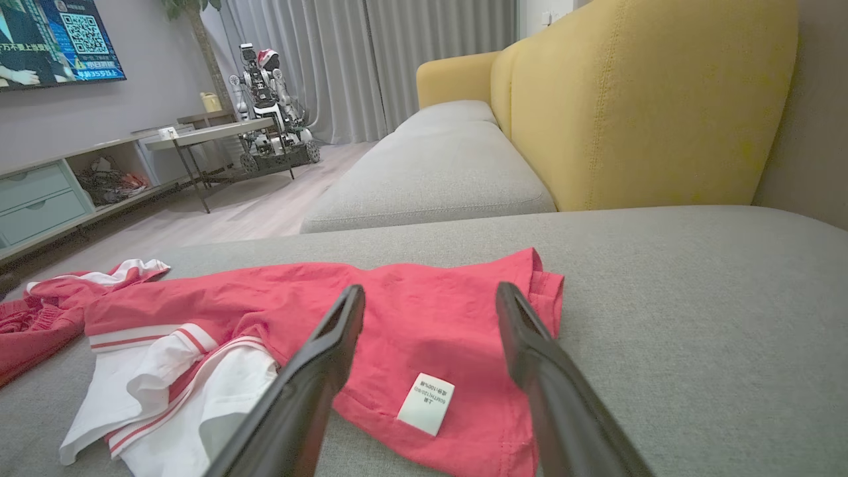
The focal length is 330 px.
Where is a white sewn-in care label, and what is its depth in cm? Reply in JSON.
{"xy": [425, 403], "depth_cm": 20.0}
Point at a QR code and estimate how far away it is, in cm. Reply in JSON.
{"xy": [88, 28], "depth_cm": 201.6}
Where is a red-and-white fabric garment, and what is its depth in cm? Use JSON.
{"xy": [424, 312], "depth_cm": 24.7}
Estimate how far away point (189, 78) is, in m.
2.833
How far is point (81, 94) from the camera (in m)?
2.019
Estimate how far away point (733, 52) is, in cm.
43.3
